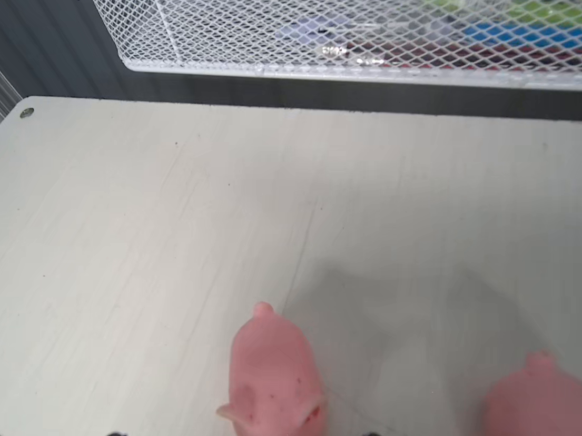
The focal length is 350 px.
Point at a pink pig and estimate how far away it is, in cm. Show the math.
Pixel: (274, 408)
Endpoints: (229, 381), (326, 403)
Span in the image = sqrt((326 - 229)^2 + (403 - 381)^2) = 99 px
Actual span: about 3.1 cm
Depth = focal length * actual span / span in the image = 350 * 3.1 / 99 = 11.0 cm
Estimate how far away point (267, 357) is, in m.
0.114
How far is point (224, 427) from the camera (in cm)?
13.1
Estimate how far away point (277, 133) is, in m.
0.201
